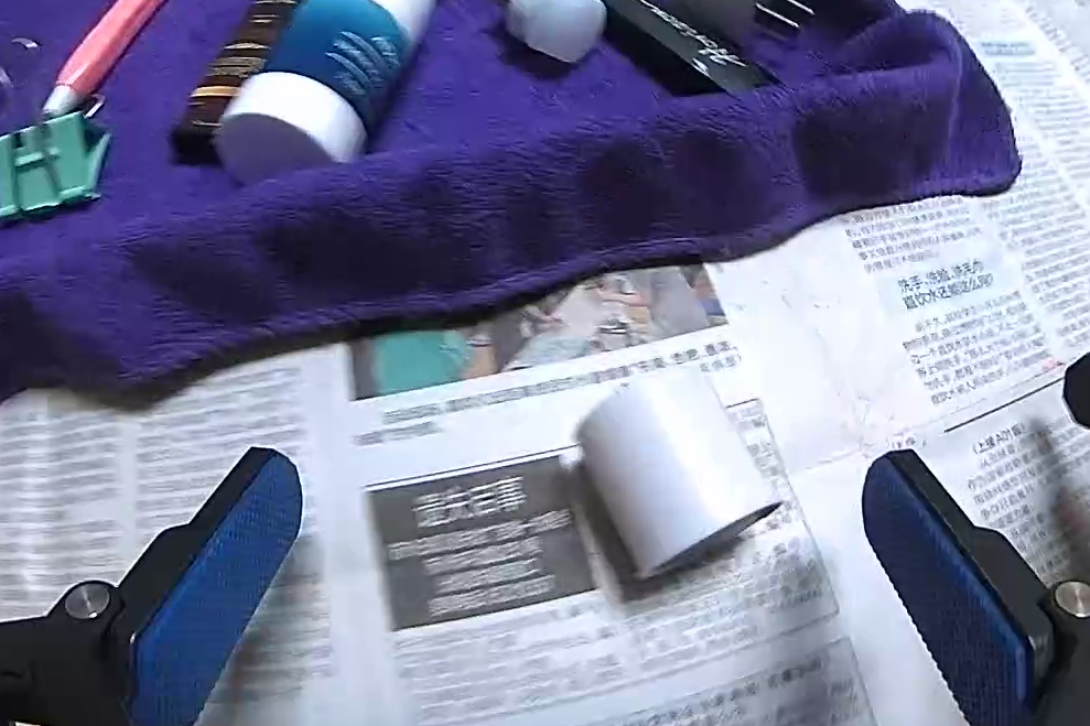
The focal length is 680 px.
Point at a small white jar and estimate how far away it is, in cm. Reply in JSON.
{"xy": [678, 485], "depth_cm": 11.1}
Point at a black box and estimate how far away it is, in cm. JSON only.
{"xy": [694, 44], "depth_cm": 19.4}
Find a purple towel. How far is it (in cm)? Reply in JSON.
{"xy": [485, 204], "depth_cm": 14.0}
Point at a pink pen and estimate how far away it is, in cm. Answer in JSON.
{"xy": [112, 35], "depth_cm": 19.5}
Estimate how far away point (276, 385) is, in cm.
14.4
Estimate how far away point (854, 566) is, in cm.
12.7
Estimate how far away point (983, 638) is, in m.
0.065
